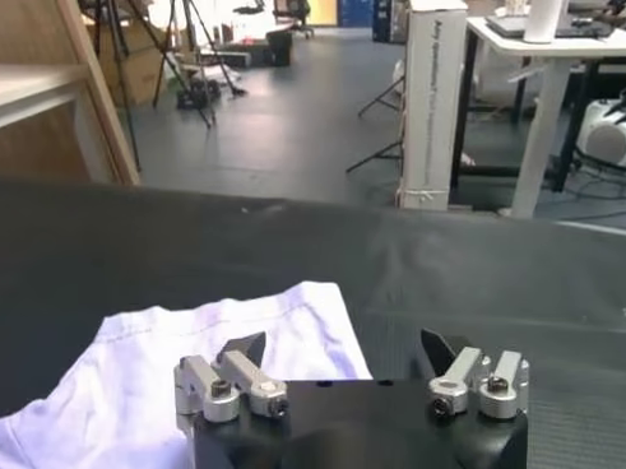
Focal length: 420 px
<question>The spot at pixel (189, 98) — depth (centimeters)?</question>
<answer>364.9 cm from the camera.</answer>
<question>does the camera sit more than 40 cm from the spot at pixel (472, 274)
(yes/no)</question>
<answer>No</answer>
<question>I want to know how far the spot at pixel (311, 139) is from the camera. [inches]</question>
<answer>Its depth is about 110.3 in.</answer>
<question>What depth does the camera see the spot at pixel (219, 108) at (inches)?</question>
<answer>The camera is 137.5 in from the spot at pixel (219, 108).</answer>
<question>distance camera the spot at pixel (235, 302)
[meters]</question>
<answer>0.269 m from the camera.</answer>
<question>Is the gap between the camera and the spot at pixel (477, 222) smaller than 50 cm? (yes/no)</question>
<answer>Yes</answer>
